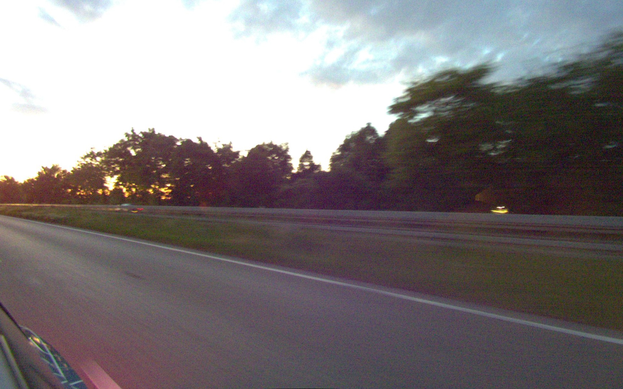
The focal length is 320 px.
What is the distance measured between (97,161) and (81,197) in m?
24.5

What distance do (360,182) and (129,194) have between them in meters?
43.5

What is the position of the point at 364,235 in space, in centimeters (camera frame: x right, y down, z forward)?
(142, 100, 795)

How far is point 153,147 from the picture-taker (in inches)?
1683

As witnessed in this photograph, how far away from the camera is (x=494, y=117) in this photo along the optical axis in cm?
1658

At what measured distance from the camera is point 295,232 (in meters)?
10.4

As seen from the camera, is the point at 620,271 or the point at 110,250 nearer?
the point at 620,271

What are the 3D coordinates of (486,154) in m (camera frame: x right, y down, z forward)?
(11.23, -2.36, 20.20)

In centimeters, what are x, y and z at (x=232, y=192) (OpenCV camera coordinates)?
(-818, -16, 3585)

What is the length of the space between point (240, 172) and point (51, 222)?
1516 cm

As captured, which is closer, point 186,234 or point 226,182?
point 186,234

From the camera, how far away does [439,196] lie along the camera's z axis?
2097 cm

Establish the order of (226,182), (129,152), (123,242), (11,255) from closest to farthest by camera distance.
(11,255), (123,242), (226,182), (129,152)

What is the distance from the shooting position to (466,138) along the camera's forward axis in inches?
819

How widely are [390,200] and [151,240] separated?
17489mm

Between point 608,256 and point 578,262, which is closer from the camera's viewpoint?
point 578,262

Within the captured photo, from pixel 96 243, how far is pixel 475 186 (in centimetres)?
1960

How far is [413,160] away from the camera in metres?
20.9

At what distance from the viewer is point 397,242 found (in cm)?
745

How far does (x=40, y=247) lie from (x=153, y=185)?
105 ft

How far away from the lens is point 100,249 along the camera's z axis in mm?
9785

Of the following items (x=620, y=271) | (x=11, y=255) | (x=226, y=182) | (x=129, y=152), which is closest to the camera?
(x=620, y=271)

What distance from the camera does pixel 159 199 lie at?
151 feet
